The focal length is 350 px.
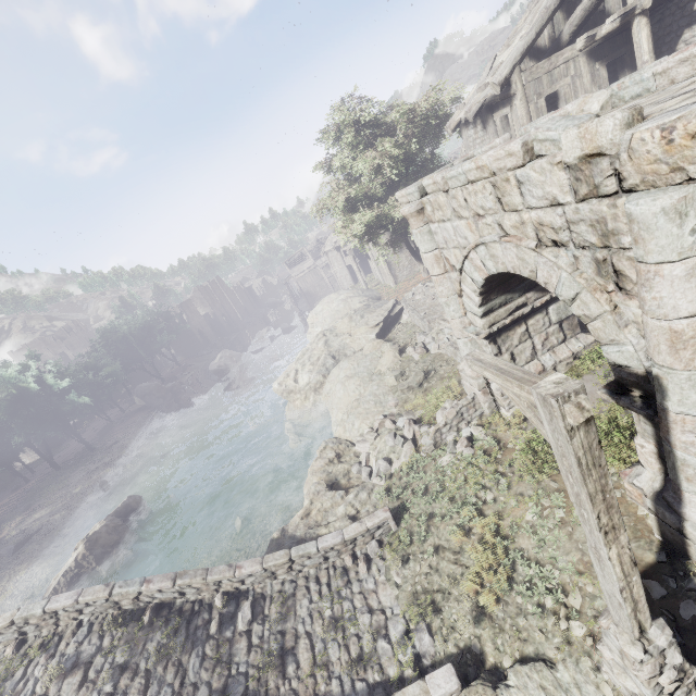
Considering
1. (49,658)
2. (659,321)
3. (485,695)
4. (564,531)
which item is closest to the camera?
(659,321)

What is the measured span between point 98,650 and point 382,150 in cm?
2296

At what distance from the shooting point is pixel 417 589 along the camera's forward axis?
774 cm

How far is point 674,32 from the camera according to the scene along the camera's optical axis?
11.6 metres

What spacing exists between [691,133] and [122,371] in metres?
56.0

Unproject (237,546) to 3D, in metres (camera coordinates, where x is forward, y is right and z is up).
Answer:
(14.27, -4.53, -8.14)

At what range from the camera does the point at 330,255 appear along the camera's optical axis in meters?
48.1

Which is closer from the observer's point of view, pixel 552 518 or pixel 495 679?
pixel 495 679

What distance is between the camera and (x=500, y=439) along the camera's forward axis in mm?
9062

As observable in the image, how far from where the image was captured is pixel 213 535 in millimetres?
15867

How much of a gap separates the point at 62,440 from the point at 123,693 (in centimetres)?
5862

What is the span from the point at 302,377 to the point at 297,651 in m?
14.8

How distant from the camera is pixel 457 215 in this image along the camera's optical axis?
6957 mm

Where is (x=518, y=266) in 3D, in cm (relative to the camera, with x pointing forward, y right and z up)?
(592, 290, 138)

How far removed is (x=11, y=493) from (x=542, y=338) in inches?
2007

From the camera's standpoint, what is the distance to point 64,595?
8.41 metres

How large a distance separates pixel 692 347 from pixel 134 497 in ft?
80.5

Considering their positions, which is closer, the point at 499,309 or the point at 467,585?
the point at 467,585

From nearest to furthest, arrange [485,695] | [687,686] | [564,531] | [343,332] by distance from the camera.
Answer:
[687,686] < [485,695] < [564,531] < [343,332]

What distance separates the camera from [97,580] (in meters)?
16.4

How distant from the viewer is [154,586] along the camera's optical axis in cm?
850

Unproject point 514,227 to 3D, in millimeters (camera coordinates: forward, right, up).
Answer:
(5547, 2661, 1915)

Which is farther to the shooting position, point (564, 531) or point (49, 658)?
point (49, 658)
